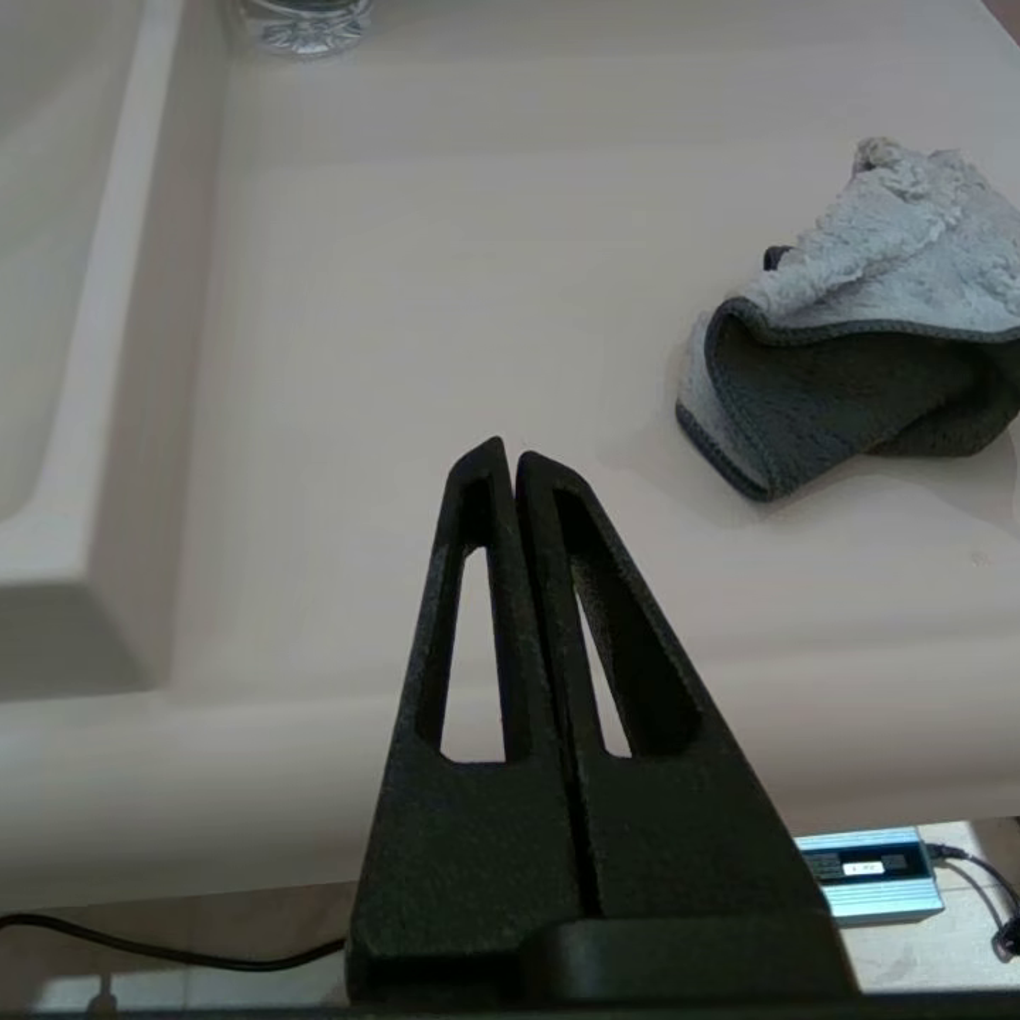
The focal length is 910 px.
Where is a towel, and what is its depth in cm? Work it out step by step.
Pixel: (894, 337)
Edges: (882, 139), (908, 456)
Apparent size = √((908 − 882)² + (456 − 139)²) = 318 px
Physical size ≈ 9.3 cm
Distance = focal length × physical size ÷ apparent size = 910 × 9.3 ÷ 318 = 26.6 cm
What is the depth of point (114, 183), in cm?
27.1
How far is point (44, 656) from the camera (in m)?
0.223
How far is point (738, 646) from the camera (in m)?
0.249
